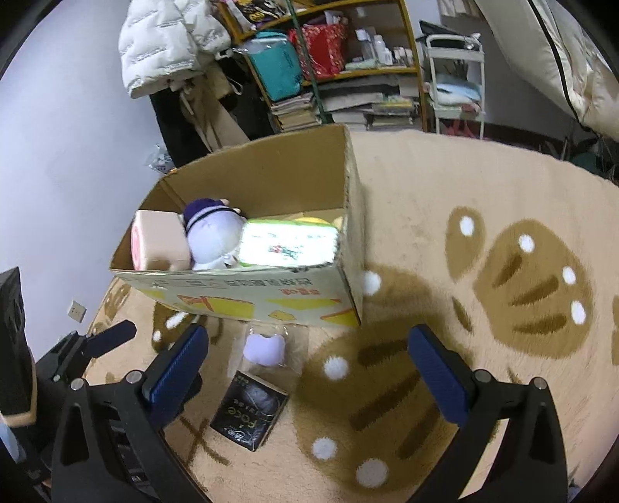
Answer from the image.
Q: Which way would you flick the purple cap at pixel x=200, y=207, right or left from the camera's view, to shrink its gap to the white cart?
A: right
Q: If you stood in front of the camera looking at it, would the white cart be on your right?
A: no
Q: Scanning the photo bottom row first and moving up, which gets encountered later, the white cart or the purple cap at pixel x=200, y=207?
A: the white cart
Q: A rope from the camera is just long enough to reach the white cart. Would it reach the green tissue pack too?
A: yes
